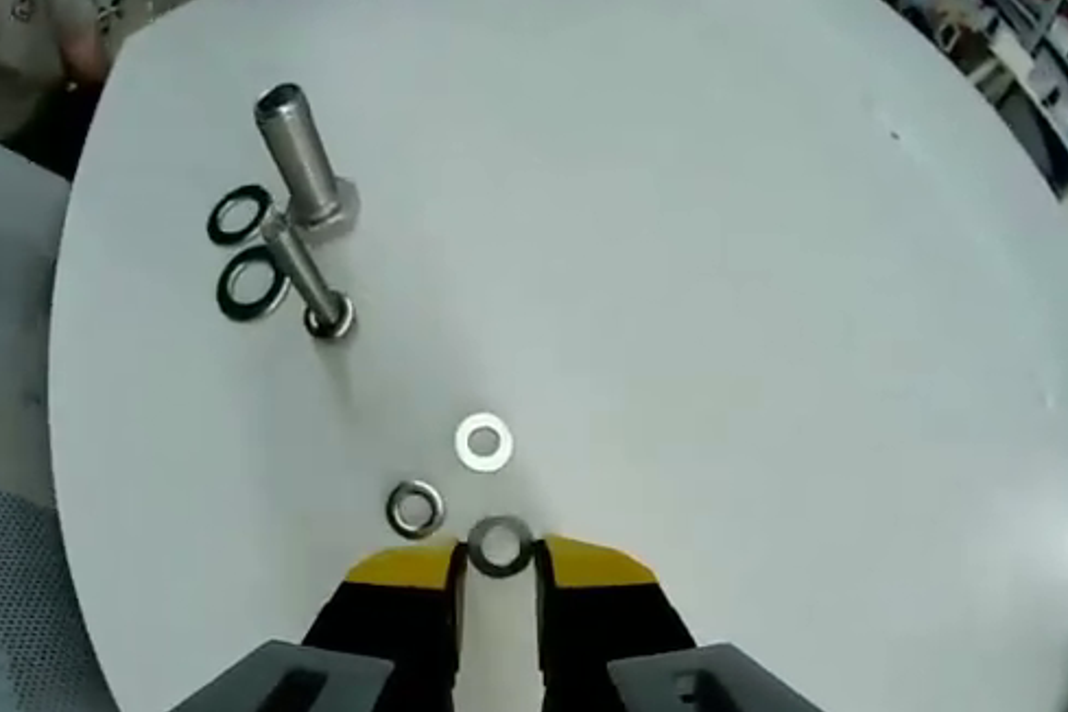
Input: How much distance separates the camera from the washer @ (481, 422)? (Unit: inches) Reply in plain English.
Output: It's roughly 6 in from the lens.
